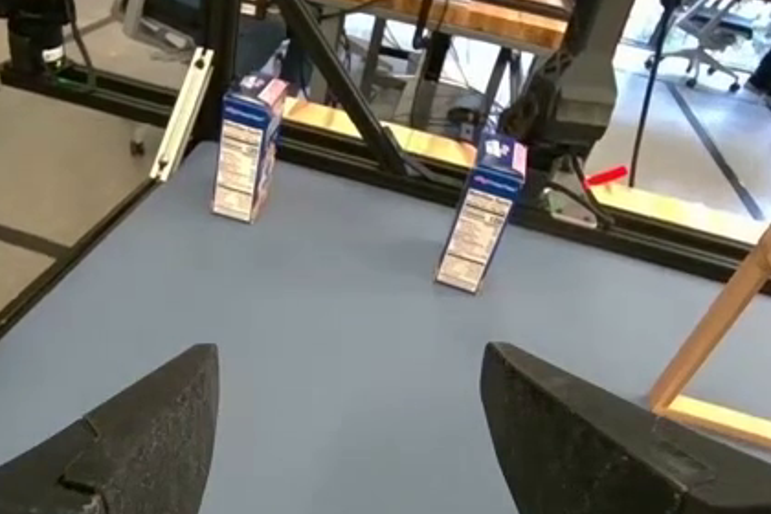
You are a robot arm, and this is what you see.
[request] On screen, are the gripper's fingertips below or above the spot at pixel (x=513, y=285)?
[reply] Below
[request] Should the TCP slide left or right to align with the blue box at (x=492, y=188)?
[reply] Right
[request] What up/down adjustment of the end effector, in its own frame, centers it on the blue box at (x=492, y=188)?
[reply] Down: 48 mm
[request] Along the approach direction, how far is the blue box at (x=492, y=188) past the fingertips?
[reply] 372 mm
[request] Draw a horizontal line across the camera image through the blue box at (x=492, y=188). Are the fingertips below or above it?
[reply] Below
